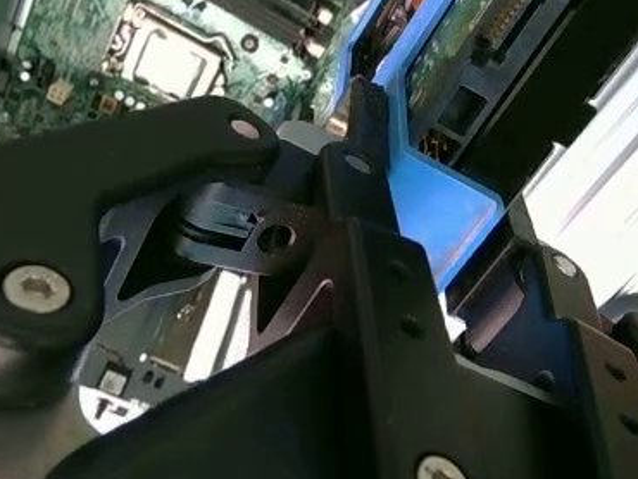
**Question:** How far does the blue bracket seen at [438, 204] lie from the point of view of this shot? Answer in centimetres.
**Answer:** About 13.2cm.

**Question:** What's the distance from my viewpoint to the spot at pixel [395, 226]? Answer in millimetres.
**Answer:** About 105mm.

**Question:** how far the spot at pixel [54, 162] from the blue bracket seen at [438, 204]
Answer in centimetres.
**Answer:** About 7.2cm.

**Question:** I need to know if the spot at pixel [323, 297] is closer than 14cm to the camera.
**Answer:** Yes.

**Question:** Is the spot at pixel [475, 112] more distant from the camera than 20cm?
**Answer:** No.

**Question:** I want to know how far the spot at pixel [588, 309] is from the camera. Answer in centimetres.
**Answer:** About 11.7cm.

